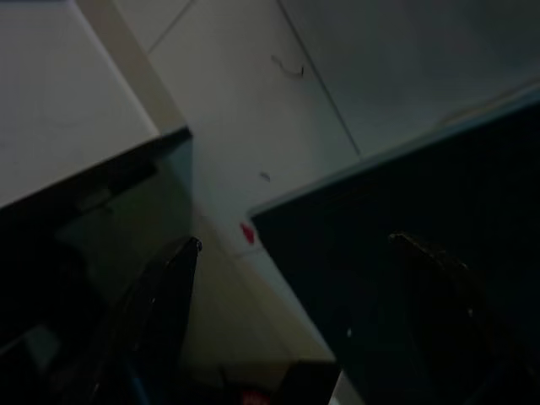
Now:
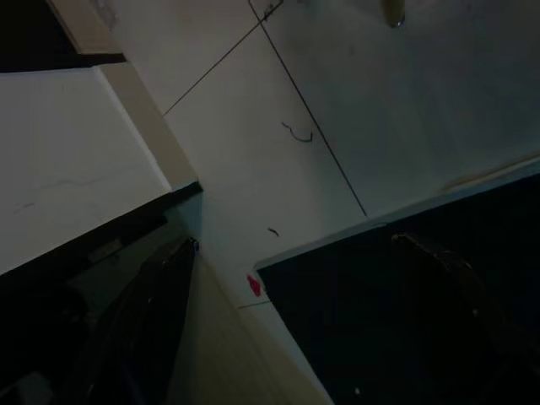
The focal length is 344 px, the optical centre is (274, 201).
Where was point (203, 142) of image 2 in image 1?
[190, 83]
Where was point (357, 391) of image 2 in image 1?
[349, 332]
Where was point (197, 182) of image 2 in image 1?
[186, 128]
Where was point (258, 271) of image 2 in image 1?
[252, 218]
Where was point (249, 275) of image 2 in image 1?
[242, 222]
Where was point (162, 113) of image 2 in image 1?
[145, 51]
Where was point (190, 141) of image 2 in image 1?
[176, 82]
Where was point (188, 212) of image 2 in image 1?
[178, 159]
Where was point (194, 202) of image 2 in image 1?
[184, 150]
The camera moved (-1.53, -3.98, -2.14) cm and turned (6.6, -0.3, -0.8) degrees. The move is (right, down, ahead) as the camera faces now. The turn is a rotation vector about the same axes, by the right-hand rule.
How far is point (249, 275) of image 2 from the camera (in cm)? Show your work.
Same point in image 1: (242, 222)
Lens distortion: small
With the camera's turn undone = (242, 222) rotated by (-6.6, 0.3, 0.8) degrees = (243, 262)
Parallax in y = 262 - 275 = -13 px
Pixels from centre = 262 - 201 = 61 px
Depth = (focal length * move down - pixels from centre * move ahead) / parallax = (344 * (-3.98) - 61 * (-2.14)) / (-13) = (-1369.12 - (-130.54)) / (-13) = -1238.58 / (-13) = 95.3 cm
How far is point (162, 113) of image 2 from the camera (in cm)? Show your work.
Same point in image 1: (145, 51)
Lens distortion: small
With the camera's turn undone = (145, 51) rotated by (-6.6, 0.3, 0.8) degrees = (154, 95)
Parallax in y = 95 - 113 = -18 px
Pixels from centre = 95 - 201 = -106 px
Depth = (focal length * move down - pixels from centre * move ahead) / parallax = (344 * (-3.98) - (-106) * (-2.14)) / (-18) = (-1369.12 - 226.84) / (-18) = -1595.96 / (-18) = 88.7 cm
